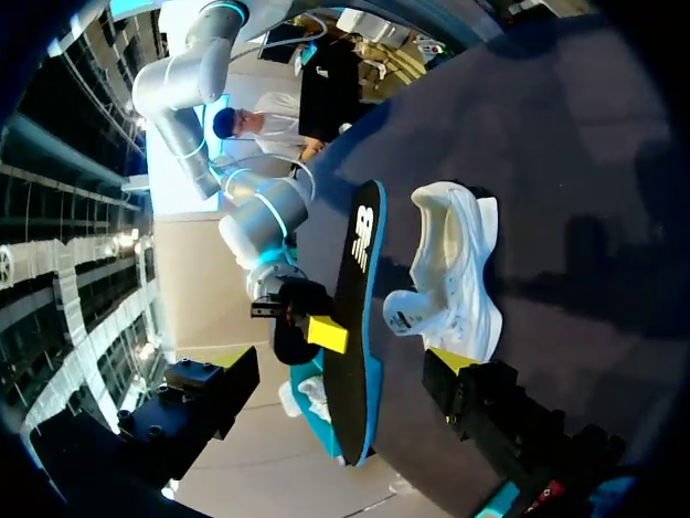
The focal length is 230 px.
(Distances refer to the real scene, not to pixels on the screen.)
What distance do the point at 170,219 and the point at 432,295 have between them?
238.4 centimetres

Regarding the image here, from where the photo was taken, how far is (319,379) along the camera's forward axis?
736mm

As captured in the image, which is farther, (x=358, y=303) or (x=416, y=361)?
(x=416, y=361)

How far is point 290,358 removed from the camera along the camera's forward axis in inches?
11.03

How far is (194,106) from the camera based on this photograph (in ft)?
0.995

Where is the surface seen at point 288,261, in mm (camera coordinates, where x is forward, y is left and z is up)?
(406, 100, -4)

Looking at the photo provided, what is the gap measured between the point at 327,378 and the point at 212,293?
2399mm

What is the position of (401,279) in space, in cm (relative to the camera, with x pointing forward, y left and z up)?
(47.1, -11.6, -4.3)

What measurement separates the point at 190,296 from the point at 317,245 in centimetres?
198.1

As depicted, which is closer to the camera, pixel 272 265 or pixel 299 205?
pixel 272 265

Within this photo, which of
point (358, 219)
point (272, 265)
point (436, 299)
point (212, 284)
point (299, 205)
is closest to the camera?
point (358, 219)

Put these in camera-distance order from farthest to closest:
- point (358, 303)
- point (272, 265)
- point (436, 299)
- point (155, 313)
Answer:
1. point (155, 313)
2. point (272, 265)
3. point (436, 299)
4. point (358, 303)

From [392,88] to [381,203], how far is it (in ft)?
6.293

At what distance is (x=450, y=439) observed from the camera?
317mm

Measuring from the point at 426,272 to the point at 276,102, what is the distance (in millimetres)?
1476

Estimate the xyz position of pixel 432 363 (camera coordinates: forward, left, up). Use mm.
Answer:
(92, -39, -47)

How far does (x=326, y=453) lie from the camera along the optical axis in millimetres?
1491

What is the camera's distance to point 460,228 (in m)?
0.249

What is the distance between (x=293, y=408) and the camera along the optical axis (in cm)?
158.1

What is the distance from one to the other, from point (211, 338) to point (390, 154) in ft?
8.785

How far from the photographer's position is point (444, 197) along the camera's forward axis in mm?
250

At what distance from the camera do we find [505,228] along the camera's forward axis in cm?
27.0

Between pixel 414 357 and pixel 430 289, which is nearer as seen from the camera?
pixel 430 289
